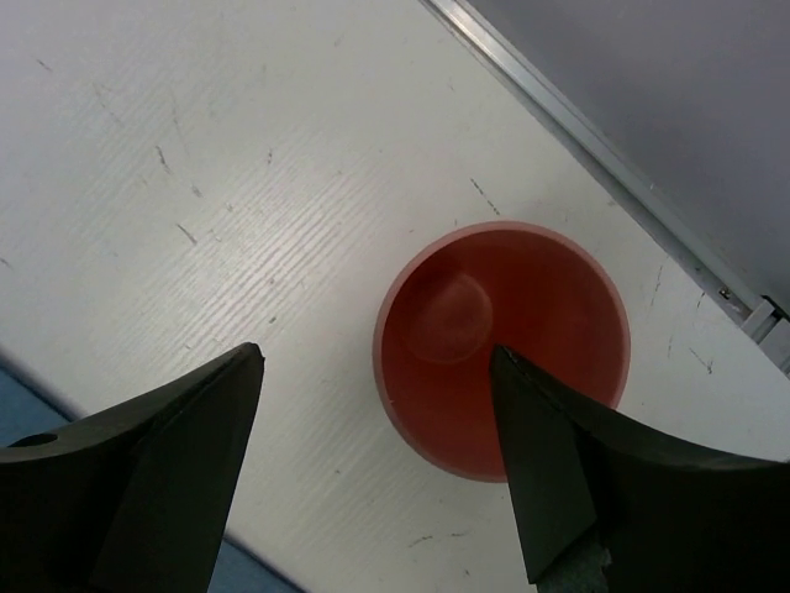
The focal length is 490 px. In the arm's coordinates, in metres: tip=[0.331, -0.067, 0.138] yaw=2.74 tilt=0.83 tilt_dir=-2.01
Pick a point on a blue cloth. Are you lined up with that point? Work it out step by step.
Blue cloth: pixel (26, 414)
Going straight down, the gripper lands at: (375, 353)
Error right in the image ≈ -0.196 m
Error up in the image ≈ -0.054 m
Image right, in the arm's axes = (cos(yaw), sin(yaw)) = (cos(2.74), sin(2.74)) = (-0.920, 0.391)
Image up, in the arm's axes = (-sin(yaw), cos(yaw)) = (-0.391, -0.920)
Move = error right × image right + error up × image up = -0.196 × (-0.920, 0.391) + (-0.054) × (-0.391, -0.920) = (0.201, -0.027) m
Goal = tip + move = (0.331, -0.067) + (0.201, -0.027) = (0.532, -0.094) m
Length of the move = √(0.201² + (-0.027)²) = 0.203 m
Lined up (within 0.02 m)? 0.203 ≥ 0.02, so no
